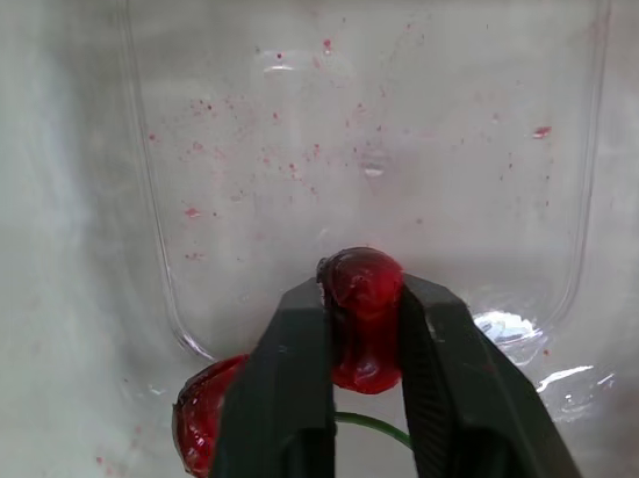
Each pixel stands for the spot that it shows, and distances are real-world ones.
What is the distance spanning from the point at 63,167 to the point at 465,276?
3.94 inches

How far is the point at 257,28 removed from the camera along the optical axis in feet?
0.332

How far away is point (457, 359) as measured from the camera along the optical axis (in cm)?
6.8

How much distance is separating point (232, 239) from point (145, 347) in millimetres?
38

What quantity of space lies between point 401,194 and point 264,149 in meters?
0.034

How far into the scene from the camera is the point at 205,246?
0.112 m

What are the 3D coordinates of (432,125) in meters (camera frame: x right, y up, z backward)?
(0.026, 0.026, -0.107)

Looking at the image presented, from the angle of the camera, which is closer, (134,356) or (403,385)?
(403,385)

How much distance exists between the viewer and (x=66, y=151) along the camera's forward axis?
105 mm

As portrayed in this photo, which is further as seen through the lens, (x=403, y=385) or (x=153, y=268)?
(x=153, y=268)

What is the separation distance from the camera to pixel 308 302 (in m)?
0.084

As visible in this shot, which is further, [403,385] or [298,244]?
[298,244]

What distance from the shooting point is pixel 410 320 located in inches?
3.29

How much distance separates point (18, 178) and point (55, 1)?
4.0cm

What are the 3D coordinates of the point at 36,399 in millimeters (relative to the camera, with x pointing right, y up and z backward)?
(-76, -43, -120)

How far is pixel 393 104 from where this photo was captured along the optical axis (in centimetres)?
10.6

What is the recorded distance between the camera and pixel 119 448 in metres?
0.125

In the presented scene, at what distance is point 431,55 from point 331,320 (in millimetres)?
63

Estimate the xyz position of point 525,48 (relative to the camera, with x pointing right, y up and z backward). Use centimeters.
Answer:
(4.7, 4.3, -10.3)

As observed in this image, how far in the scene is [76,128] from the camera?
0.104 meters
